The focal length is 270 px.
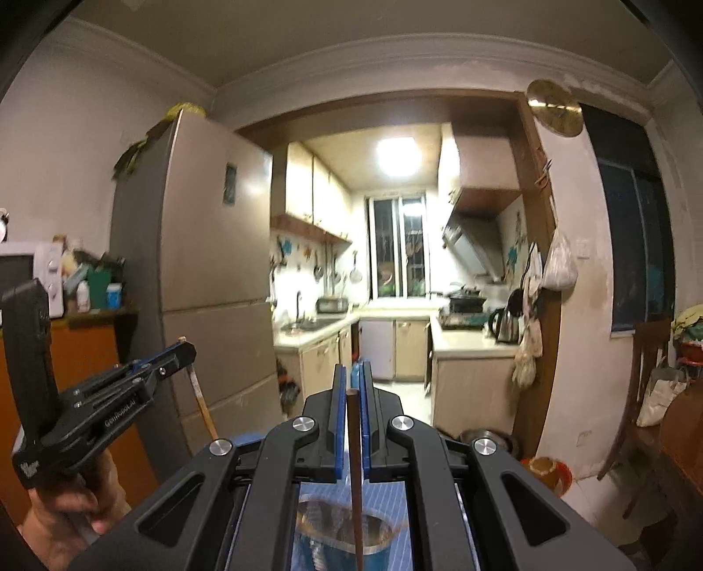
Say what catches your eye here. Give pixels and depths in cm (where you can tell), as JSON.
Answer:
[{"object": "blue checked tablecloth", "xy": [391, 488], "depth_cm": 49.2}, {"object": "orange cabinet", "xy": [84, 352]}, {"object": "holder", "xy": [343, 532], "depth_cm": 29.8}]

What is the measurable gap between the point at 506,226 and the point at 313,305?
2185 millimetres

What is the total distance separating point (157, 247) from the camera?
68.1cm

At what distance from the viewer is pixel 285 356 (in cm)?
165.9

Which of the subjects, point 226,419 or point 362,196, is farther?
point 362,196

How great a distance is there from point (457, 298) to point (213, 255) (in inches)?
67.72

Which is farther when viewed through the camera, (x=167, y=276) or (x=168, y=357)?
(x=167, y=276)

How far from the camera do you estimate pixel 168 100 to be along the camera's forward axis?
1.021 m

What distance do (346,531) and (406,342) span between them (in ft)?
8.758

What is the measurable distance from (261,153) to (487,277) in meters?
1.977

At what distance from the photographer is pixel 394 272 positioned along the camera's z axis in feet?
11.398

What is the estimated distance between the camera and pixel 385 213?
342.1 cm

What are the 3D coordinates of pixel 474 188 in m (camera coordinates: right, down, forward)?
(0.690, -0.620, 1.304)

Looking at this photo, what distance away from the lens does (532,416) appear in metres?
1.094

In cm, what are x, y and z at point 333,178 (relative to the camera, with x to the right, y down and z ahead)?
(-18.3, -130.7, 270.8)

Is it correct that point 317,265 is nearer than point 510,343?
No

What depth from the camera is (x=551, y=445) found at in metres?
0.970

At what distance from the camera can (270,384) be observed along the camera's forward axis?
1180 millimetres
